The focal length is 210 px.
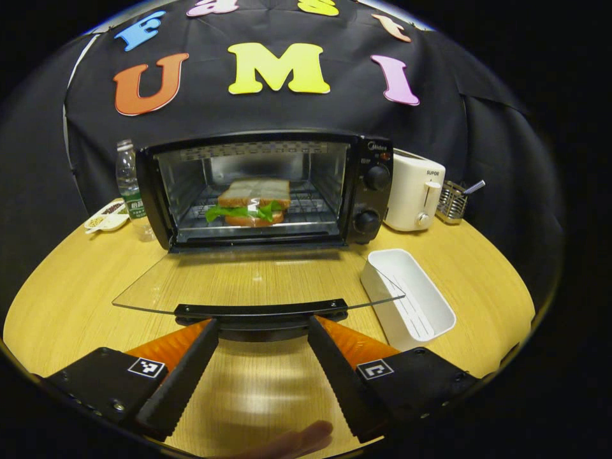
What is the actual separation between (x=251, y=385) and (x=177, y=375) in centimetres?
11.9

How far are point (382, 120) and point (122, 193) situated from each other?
796 millimetres

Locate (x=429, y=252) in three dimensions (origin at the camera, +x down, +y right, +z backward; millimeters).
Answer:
(47, 236, -331)

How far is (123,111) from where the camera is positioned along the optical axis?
368 mm

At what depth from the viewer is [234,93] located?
1.584ft

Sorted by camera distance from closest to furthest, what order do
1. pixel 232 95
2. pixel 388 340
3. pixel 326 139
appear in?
1. pixel 388 340
2. pixel 326 139
3. pixel 232 95

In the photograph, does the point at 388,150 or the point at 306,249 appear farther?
the point at 306,249

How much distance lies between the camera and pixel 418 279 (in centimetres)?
22.3

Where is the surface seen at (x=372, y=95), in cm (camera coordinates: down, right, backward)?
(-53.4, 26.9, -55.3)

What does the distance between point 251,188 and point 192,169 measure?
137 mm

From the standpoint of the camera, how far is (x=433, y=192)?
316mm

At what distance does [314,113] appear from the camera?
57.1 centimetres

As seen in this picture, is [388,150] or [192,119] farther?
[192,119]

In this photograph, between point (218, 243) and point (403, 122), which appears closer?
point (218, 243)

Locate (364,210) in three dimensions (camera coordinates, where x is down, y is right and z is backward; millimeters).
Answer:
(-30, 83, -276)

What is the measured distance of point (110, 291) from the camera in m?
0.187

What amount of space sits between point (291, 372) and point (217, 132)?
696mm

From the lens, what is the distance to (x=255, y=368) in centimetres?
14.9

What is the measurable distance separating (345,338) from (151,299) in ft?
0.812

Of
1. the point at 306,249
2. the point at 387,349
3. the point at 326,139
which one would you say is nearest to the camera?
the point at 387,349

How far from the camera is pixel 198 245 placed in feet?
0.873

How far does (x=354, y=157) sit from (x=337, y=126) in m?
0.472

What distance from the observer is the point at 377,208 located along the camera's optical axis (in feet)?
0.916
